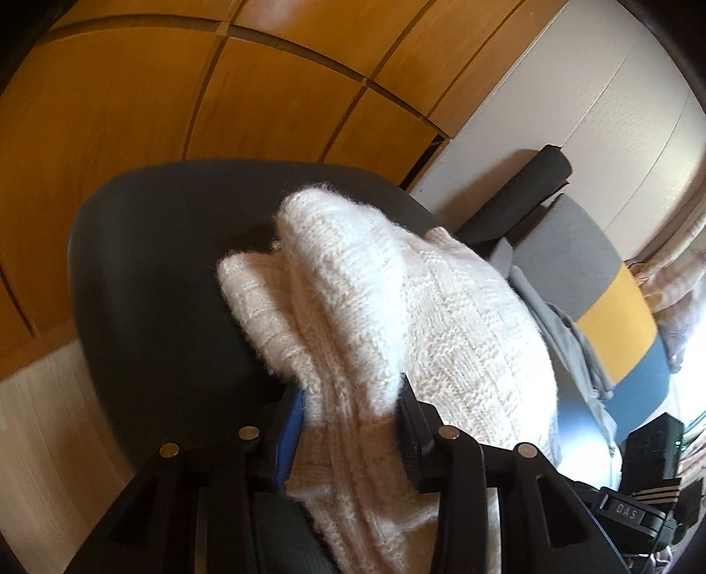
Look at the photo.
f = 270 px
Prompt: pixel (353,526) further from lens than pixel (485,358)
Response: No.

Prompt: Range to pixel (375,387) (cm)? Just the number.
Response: 9.7

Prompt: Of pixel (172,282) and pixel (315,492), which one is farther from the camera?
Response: pixel (172,282)

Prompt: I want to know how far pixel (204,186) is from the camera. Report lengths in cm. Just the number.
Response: 20.9

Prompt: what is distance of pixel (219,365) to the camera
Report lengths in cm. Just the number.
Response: 13.1

